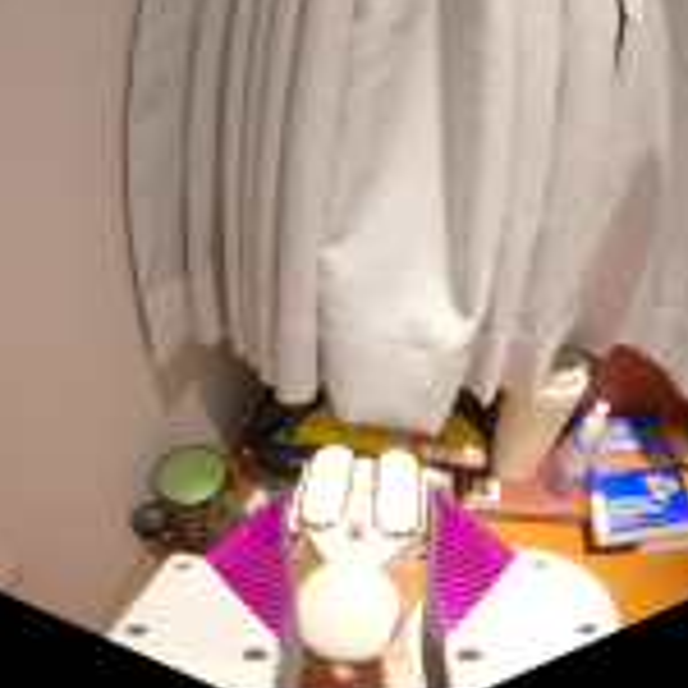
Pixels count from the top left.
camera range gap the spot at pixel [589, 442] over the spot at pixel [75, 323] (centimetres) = 9.8
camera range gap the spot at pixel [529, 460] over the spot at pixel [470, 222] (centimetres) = 18.2
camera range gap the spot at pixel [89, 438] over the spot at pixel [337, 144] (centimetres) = 5.3
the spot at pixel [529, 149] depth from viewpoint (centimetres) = 21.6
